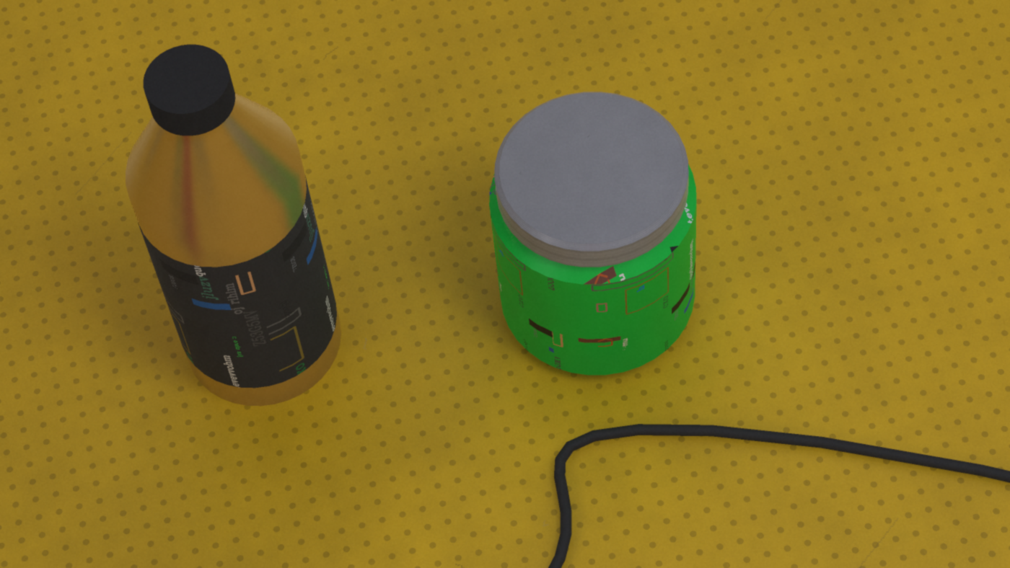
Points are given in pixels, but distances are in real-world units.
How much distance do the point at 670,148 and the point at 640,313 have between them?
0.217 feet

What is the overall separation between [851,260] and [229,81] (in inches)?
11.32

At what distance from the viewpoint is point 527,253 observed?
854mm

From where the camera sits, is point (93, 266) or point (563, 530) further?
point (93, 266)

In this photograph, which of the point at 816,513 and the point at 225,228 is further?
the point at 816,513

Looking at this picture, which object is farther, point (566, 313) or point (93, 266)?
point (93, 266)

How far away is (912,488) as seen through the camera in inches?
34.59

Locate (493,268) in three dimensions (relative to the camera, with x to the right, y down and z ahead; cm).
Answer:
(-0.5, -0.6, 94.4)

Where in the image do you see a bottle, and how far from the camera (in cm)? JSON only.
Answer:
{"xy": [231, 233], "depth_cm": 81.2}

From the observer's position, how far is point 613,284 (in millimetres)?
850

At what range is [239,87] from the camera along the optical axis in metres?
1.002

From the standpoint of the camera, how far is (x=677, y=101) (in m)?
0.983

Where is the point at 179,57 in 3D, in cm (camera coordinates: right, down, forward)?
(-11.3, -7.9, 78.9)

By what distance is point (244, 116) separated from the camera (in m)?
0.804

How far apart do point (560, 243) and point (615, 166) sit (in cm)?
3.9

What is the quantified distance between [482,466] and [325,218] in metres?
0.138

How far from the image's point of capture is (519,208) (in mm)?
845

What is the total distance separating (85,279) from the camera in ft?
3.128
